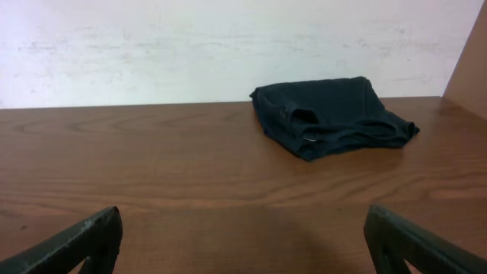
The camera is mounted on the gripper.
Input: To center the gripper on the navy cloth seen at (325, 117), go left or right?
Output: Right
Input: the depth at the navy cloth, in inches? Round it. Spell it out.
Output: Eighteen inches
